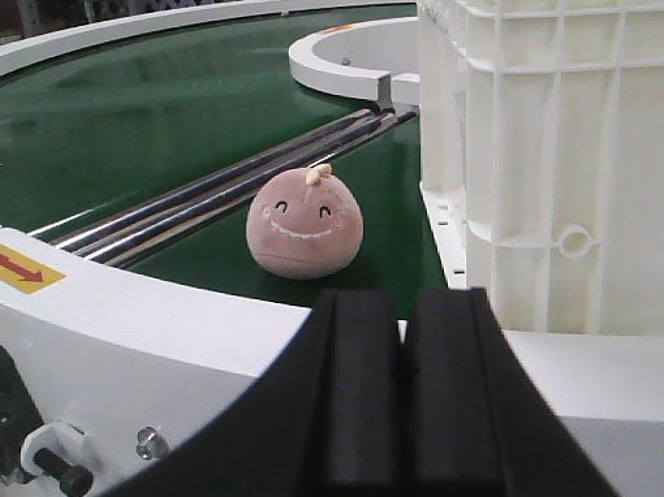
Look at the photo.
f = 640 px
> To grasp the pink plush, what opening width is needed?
7.9 centimeters.
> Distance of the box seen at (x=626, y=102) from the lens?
29.6 centimeters.
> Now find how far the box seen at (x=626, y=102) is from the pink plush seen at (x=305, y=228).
21.9 centimeters.
